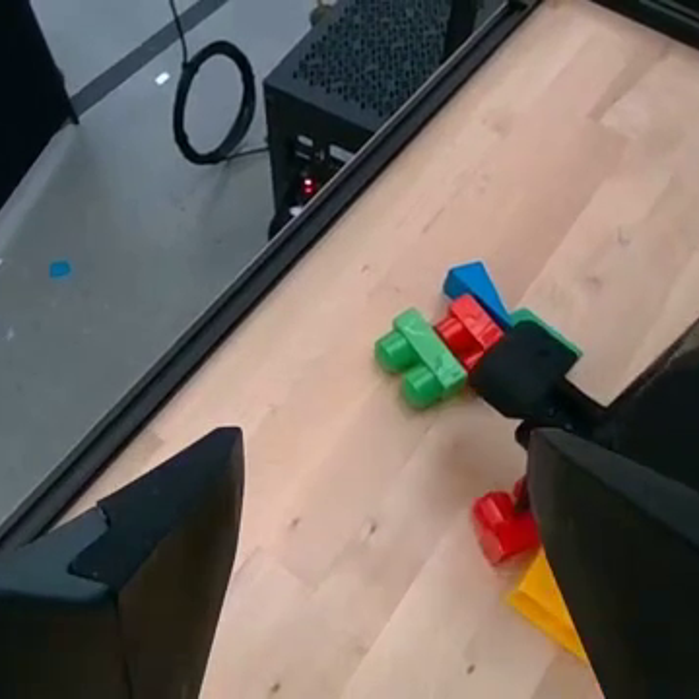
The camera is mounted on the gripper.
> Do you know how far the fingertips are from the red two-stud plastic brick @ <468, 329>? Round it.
About 34 cm from the red two-stud plastic brick @ <468, 329>.
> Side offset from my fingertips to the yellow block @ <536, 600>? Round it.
Roughly 11 cm to the right.
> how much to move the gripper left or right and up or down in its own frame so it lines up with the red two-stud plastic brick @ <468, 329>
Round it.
In the gripper's frame, pointing the fingers straight at the red two-stud plastic brick @ <468, 329> calls for a shift of 8 cm to the right and 8 cm down.
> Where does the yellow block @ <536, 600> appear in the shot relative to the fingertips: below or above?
The yellow block @ <536, 600> appears below the fingertips in the shot.
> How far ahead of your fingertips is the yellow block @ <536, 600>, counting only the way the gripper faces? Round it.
21 cm from the fingertips.
